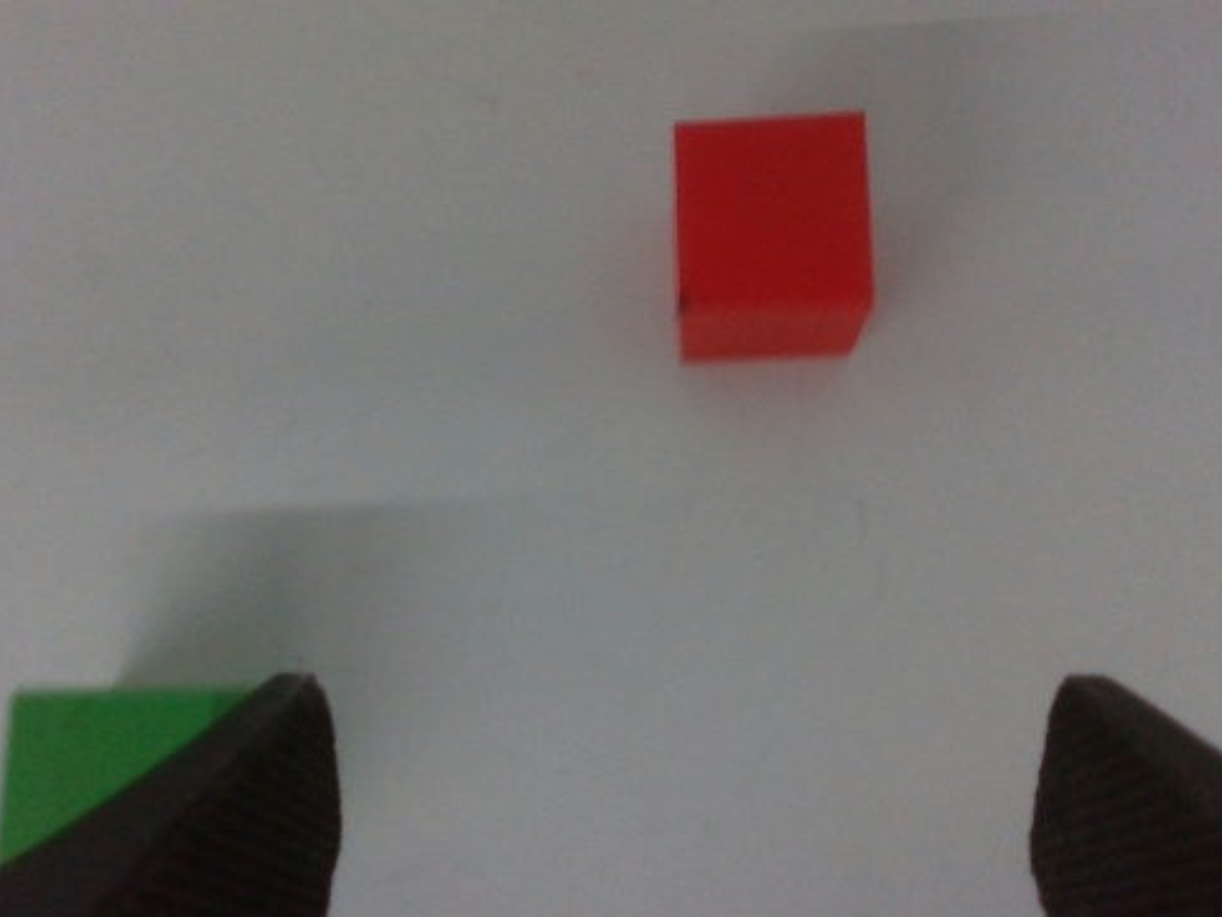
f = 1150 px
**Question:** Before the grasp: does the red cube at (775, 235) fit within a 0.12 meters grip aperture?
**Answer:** yes

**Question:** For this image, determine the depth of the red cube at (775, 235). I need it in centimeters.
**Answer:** Looks like 28.9 centimeters.

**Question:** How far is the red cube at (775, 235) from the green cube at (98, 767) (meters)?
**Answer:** roughly 0.207 meters

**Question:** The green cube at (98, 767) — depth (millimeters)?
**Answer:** About 270 millimeters.

